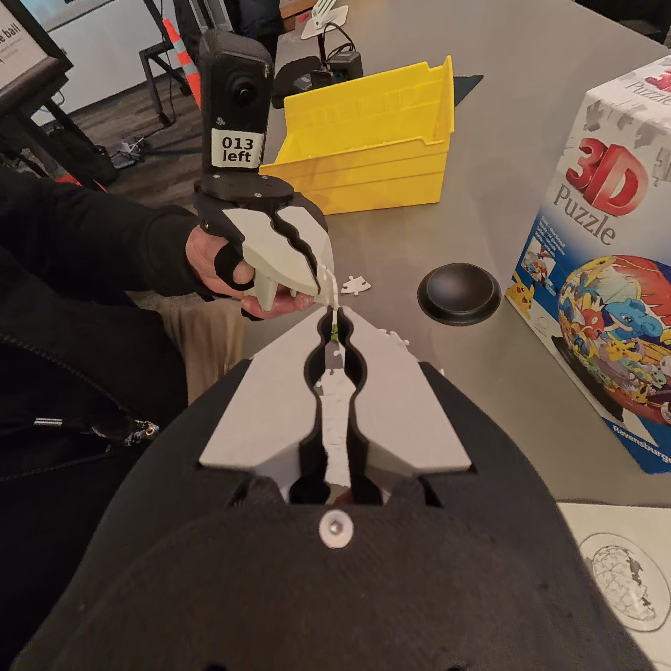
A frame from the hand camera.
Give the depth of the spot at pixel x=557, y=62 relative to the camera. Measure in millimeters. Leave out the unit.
533
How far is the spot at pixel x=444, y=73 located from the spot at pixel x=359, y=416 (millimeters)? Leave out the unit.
583
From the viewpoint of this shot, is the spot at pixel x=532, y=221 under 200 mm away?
Nope
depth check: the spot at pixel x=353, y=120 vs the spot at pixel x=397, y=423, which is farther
spot at pixel x=353, y=120
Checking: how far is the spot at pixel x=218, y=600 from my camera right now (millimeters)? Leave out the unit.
41
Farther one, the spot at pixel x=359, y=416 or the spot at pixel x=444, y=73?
spot at pixel x=444, y=73
